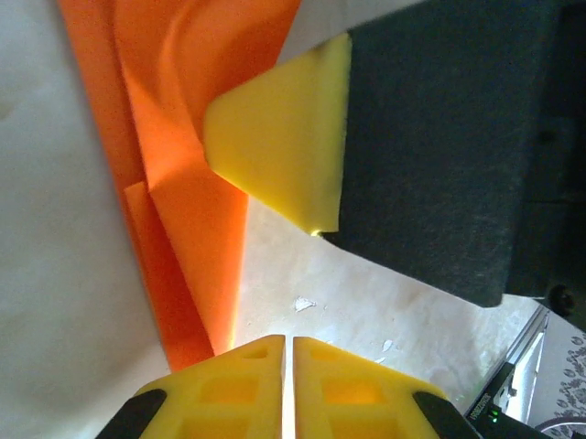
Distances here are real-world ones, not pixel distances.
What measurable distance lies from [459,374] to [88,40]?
33.3cm

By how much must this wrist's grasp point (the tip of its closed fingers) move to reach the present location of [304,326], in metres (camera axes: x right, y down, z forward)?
(0.006, 0.006, 0.046)

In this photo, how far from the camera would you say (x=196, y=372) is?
7.1 centimetres

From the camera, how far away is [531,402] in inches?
23.64

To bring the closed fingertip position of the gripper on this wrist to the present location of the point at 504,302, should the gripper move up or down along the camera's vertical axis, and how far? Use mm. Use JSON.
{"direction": "down", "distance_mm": 45}

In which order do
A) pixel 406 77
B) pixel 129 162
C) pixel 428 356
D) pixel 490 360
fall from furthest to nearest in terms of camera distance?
pixel 490 360
pixel 428 356
pixel 129 162
pixel 406 77

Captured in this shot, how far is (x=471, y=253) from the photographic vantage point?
63 mm

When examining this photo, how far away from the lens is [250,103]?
70 mm

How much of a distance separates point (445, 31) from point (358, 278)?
120 mm

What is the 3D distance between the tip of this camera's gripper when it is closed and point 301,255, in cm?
4.4

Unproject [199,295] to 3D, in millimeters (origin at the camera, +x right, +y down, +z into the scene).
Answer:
(-25, 21, 102)

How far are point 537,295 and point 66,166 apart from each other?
10.1cm

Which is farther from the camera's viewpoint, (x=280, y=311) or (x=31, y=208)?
(x=280, y=311)

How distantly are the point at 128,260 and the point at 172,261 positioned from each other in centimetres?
1.1

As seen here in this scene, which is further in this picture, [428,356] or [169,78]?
[428,356]

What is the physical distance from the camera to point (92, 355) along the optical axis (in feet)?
0.280

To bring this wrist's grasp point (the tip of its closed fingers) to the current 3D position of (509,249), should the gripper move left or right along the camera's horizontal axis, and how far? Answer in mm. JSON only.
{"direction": "right", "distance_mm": 38}

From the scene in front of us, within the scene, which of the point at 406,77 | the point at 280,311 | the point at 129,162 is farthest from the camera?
the point at 280,311

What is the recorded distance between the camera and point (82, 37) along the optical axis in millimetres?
71

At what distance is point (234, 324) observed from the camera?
0.115m

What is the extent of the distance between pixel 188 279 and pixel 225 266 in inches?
0.49

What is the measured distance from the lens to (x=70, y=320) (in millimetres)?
81

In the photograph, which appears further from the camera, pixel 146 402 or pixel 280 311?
pixel 280 311

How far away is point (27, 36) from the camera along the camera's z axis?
2.60 inches

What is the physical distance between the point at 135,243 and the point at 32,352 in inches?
1.22

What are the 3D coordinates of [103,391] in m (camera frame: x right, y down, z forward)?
(-0.046, 0.042, 0.089)

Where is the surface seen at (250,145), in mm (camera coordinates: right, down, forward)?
(-7, -15, 72)
